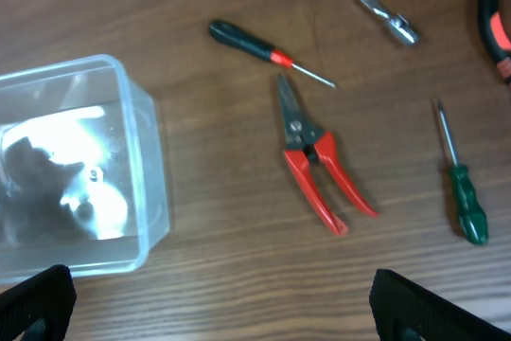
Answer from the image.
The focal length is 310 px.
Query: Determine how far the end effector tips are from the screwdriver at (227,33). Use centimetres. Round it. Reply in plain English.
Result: Straight-line range from the fingertips to the screwdriver at (227,33): 29 centimetres.
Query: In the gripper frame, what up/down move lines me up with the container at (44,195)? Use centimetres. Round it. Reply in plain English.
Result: The TCP, moving up or down in the end effector's frame to center on the container at (44,195), needs to go 12 centimetres down.
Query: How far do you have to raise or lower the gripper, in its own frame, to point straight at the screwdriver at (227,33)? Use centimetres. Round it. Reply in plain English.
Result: The up/down offset of the screwdriver at (227,33) from the tool axis, in the end effector's frame, is 7 centimetres up.
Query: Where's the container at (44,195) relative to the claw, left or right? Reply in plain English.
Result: Aligning the TCP with the container at (44,195) requires a shift to the left.
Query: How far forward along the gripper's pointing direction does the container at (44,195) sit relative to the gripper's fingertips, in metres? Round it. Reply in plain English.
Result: In the gripper's forward direction, the gap from the tips to the container at (44,195) measures 0.26 metres.
